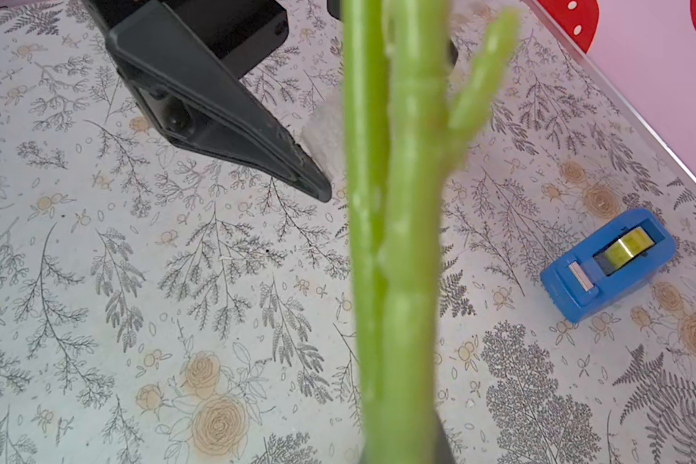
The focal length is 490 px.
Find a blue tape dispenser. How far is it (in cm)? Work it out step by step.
Position in the image: (631, 247)
Edge pixels: (556, 304), (663, 226)
Size in the image = √((663 − 556)² + (304 − 226)²) = 132 px
True size ≈ 12.4 cm
Depth = focal length × true size / size in the image = 490 × 12.4 / 132 = 46.0 cm
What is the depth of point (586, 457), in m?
0.398
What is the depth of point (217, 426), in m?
0.374
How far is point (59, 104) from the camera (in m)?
0.509
